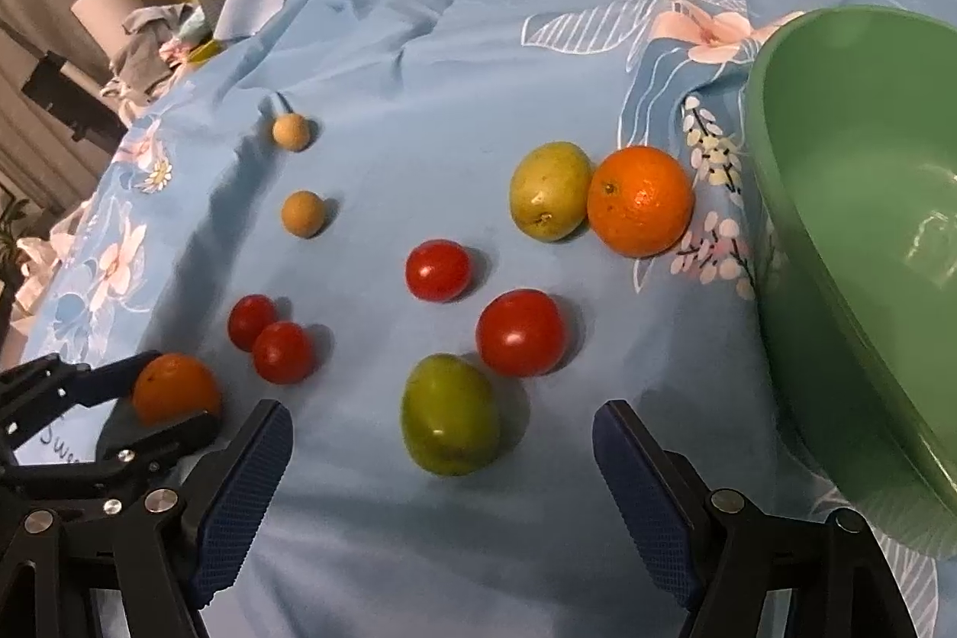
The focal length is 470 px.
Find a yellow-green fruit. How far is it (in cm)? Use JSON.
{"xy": [549, 191], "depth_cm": 18.0}
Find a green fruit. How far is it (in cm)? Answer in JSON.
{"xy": [452, 416], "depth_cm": 14.1}
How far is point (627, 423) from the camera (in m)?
0.098
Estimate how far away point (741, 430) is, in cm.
10.2
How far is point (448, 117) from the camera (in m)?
0.274
